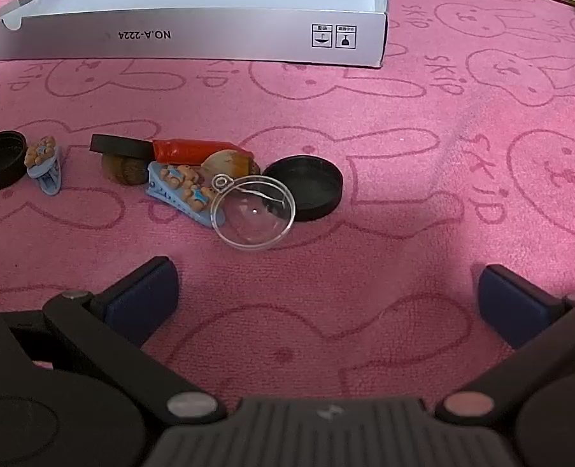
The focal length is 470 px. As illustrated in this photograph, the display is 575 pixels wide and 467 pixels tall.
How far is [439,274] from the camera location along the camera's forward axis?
6.48 inches

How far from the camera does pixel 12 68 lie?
29.4 centimetres

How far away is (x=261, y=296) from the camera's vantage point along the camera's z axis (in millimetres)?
161

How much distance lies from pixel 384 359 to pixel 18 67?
1.035 ft

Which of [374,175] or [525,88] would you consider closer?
[374,175]

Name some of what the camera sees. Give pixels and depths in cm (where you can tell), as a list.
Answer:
- clear dome (253,221)
- black lid (304,187): 18.9 cm

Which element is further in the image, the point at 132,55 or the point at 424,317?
the point at 132,55

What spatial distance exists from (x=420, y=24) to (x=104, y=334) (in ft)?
1.113

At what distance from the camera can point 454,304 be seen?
155 mm

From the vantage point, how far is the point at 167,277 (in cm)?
12.5

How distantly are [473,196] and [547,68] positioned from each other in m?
0.167

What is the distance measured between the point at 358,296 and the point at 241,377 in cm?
4.8

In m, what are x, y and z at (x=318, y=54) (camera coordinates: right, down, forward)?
(0.018, -0.107, 0.270)

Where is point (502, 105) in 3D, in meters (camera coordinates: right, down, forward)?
(0.122, -0.070, 0.242)

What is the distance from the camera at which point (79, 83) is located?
0.272 metres

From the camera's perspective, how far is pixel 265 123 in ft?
0.770

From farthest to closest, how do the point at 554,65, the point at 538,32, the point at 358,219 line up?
the point at 538,32 → the point at 554,65 → the point at 358,219

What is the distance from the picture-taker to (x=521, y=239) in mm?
173
